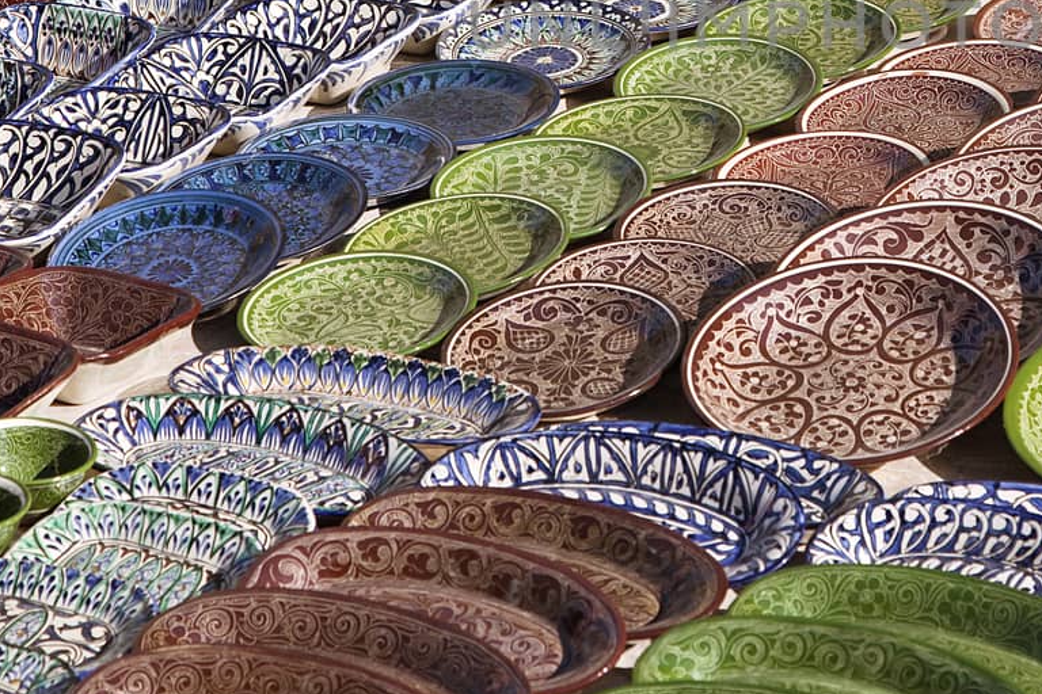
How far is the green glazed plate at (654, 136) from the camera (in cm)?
340.6
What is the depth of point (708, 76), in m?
3.576
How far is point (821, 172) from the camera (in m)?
3.303
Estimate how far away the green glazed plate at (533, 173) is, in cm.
329.5
